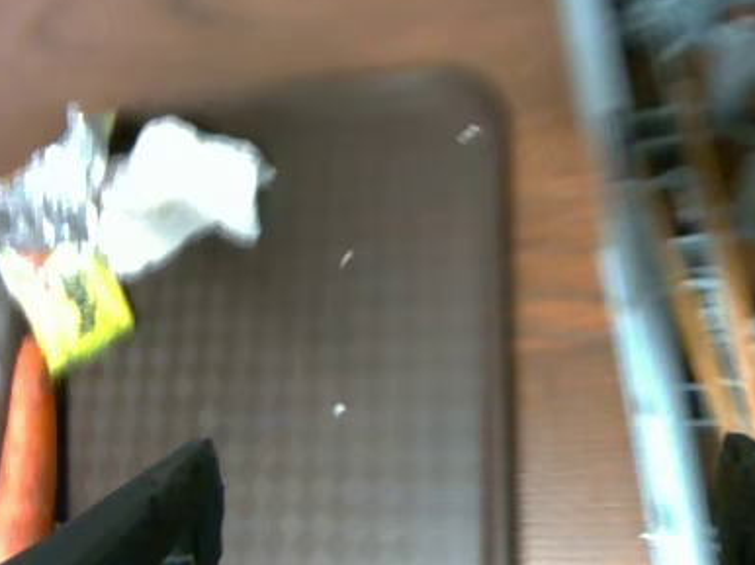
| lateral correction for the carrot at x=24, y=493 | left |
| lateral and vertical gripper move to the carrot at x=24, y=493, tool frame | 24.3 cm to the left, 18.5 cm down |
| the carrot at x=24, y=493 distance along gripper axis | 18.2 cm |
